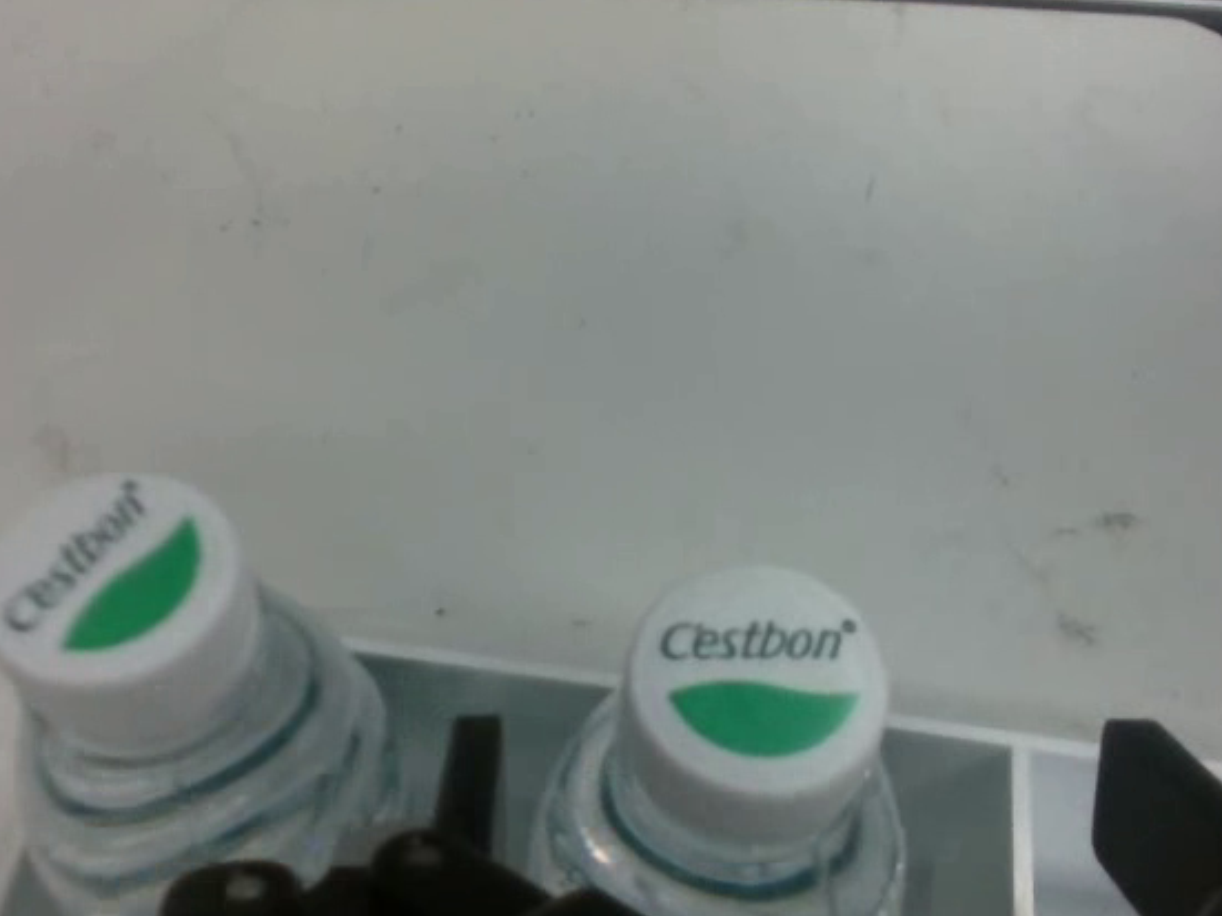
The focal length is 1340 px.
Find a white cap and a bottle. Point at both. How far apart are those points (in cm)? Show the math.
White cap: pixel (120, 606), depth ≈ 16.6 cm
Bottle: pixel (198, 730), depth ≈ 17.3 cm
Difference in the image plane ≈ 1.8 cm
Depth difference = 17.3 - 16.6 = 0.7 cm
Straight-line distance = √(difference in the image plane² + depth difference²) = √(1.8² + 0.7²) = 1.9 cm
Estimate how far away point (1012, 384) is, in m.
0.404
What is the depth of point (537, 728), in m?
0.282
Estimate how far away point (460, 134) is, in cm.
45.9
